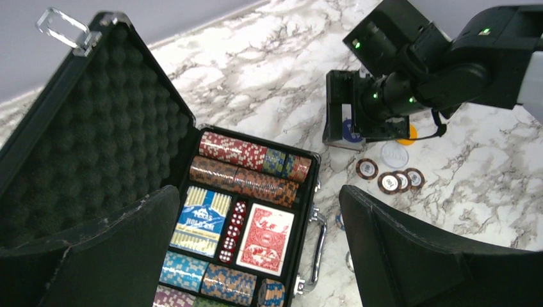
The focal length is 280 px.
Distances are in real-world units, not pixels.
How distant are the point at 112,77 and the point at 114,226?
0.252m

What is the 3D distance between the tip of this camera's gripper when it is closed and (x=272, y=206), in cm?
28.2

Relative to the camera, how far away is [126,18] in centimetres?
27.7

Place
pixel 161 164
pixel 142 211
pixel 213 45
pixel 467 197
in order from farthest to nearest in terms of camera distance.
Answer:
pixel 213 45 > pixel 467 197 > pixel 161 164 > pixel 142 211

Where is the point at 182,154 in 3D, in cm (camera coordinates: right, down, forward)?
(-14.0, -0.3, 42.5)

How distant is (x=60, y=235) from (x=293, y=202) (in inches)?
14.05

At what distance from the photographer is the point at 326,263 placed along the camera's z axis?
423mm

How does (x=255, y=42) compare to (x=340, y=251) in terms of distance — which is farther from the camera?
(x=255, y=42)

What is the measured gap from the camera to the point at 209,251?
0.389m

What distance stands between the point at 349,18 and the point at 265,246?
0.527 meters

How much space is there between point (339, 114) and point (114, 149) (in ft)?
0.968

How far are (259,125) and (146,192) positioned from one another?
0.727 ft

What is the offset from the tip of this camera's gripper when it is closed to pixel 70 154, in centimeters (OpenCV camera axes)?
(-18.2, -2.1, 10.6)

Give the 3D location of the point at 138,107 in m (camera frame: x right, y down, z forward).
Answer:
(-0.162, -0.059, 0.330)

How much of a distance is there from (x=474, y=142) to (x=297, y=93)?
1.153 feet

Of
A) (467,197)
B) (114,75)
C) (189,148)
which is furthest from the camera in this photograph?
(467,197)

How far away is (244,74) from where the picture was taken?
541mm

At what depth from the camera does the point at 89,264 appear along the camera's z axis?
0.248 ft

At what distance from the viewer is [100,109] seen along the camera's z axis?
0.278 meters

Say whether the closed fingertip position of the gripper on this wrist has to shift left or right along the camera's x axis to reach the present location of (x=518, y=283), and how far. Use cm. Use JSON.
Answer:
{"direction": "right", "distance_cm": 5.0}

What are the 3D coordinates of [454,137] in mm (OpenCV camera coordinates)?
(346, -37, 526)

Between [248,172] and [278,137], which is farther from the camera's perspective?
[278,137]

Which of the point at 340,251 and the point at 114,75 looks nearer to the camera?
the point at 114,75

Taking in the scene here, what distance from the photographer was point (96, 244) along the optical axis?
0.256 ft

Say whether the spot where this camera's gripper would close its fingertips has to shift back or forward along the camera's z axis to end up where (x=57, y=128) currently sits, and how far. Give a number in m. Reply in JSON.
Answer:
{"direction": "forward", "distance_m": 0.089}

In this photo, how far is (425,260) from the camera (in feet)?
0.228

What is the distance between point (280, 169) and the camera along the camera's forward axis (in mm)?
429
